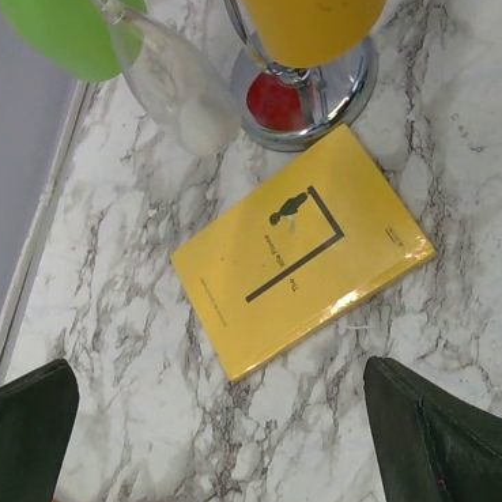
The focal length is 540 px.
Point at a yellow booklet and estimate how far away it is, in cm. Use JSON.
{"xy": [324, 234], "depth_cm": 47.8}
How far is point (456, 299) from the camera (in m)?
0.435
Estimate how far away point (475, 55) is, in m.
0.456
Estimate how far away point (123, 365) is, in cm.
57.4
